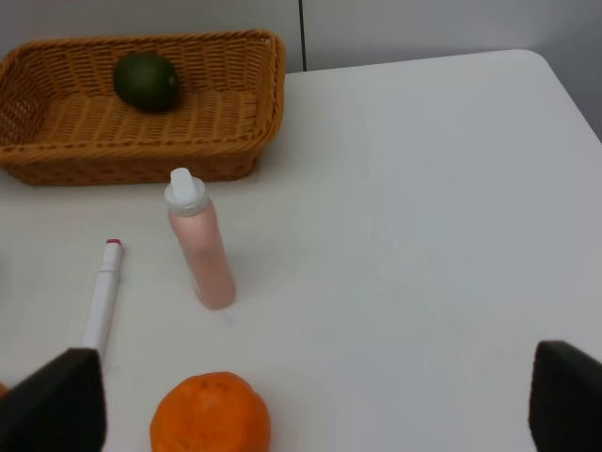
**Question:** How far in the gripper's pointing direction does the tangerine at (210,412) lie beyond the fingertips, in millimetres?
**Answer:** 173 mm.

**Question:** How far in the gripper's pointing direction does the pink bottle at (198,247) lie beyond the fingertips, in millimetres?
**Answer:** 246 mm.

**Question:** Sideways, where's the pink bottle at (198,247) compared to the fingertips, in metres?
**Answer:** Left 0.071 m.

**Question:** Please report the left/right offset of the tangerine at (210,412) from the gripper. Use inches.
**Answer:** Left 2.2 in.

